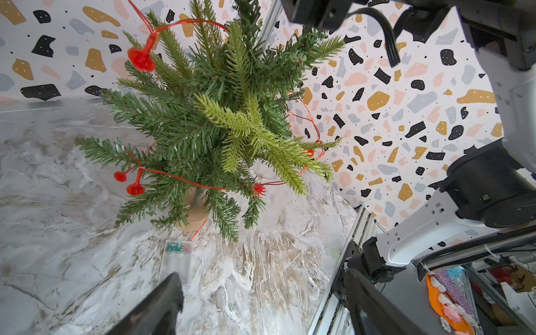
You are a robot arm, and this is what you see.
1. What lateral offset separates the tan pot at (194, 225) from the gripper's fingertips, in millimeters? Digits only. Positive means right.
-144
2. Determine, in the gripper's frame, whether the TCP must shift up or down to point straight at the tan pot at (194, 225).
down
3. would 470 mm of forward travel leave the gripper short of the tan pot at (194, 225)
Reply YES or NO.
NO
